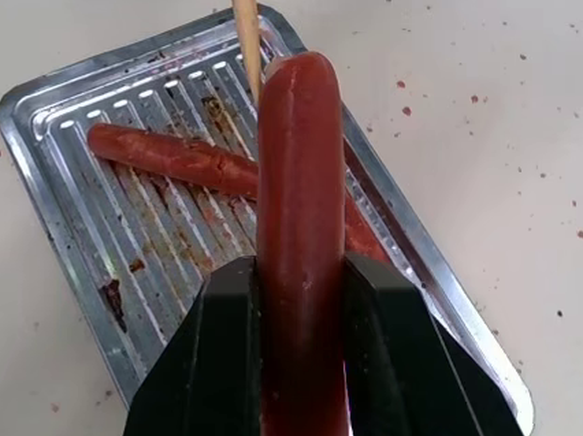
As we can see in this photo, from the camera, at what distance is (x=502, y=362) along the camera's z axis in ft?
0.68

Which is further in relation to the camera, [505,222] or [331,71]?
[505,222]

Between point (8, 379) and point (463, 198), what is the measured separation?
19.4 cm

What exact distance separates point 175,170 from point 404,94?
11.2 cm

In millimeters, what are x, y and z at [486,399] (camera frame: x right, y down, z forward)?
(22, 21, 63)

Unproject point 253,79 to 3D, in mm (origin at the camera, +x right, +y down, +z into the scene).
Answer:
(-9, -31, 122)

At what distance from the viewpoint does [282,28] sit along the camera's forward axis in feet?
0.81

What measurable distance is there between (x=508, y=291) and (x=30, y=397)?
18.9 centimetres

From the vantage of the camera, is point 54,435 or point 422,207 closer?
point 54,435

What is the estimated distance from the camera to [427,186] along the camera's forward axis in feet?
0.77

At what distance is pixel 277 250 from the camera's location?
8.9 centimetres

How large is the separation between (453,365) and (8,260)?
19.3 centimetres

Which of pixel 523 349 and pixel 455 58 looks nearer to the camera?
pixel 523 349

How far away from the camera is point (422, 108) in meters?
0.25

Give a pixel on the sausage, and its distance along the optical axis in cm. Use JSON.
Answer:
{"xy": [301, 256], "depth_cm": 8.9}

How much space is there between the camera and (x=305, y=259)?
89mm

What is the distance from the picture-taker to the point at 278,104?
0.09 meters

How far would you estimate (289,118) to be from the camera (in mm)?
92
